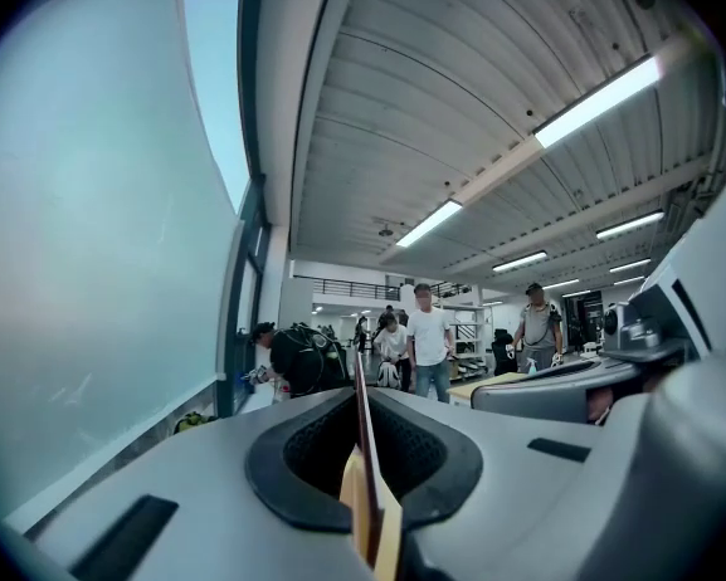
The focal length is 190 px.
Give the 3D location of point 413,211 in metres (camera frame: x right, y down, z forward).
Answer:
(0.710, -1.111, 2.546)

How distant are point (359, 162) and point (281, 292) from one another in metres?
1.739

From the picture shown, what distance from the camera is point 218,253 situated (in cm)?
105.5

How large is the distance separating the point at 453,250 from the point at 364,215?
208.7cm

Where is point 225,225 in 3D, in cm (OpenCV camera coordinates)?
(-94.2, -45.6, 110.9)

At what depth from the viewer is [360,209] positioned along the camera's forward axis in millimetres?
2548

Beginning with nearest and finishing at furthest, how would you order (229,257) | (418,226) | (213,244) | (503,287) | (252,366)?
(213,244) → (229,257) → (252,366) → (418,226) → (503,287)

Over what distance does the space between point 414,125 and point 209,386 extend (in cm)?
257.7

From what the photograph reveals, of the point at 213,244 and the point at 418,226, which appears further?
the point at 418,226

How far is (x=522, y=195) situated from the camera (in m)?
1.918

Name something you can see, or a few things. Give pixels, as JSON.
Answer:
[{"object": "stand", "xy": [363, 443]}]

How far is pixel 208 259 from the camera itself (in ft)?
3.015

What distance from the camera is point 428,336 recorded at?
6.979ft

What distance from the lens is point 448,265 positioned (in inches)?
175.91

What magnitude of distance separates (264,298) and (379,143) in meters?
2.085

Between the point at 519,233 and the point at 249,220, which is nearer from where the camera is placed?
the point at 249,220

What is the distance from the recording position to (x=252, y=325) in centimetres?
199.3

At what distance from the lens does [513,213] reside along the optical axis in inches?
90.30
